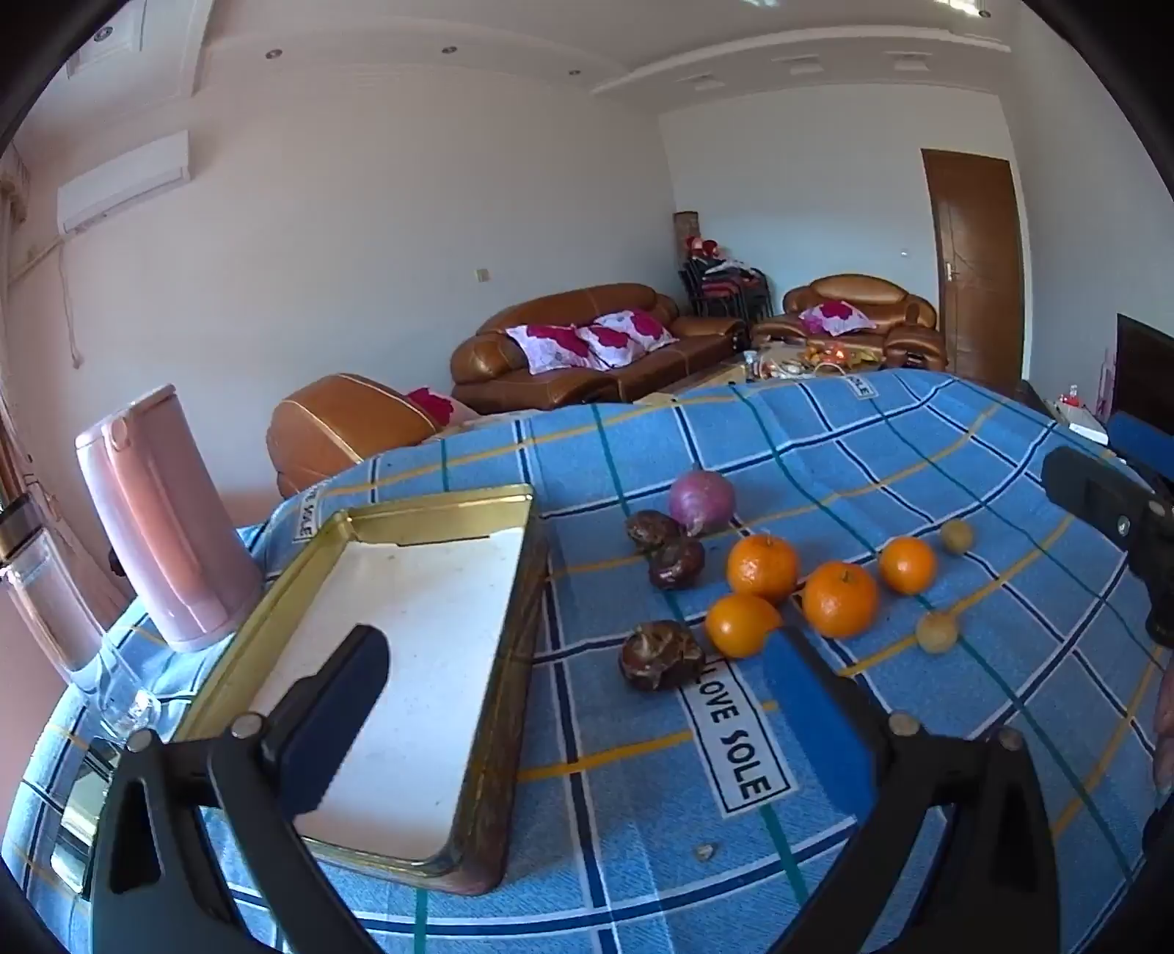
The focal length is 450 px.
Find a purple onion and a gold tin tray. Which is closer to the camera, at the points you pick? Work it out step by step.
Purple onion: pixel (698, 494), depth ~ 31.7 cm
Gold tin tray: pixel (470, 866), depth ~ 12.2 cm
Depths: 12.2 < 31.7
Answer: gold tin tray
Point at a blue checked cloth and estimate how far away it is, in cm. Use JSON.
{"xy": [674, 820], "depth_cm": 15.3}
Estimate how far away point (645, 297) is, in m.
3.317
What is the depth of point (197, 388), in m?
1.611
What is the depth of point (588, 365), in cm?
243.4
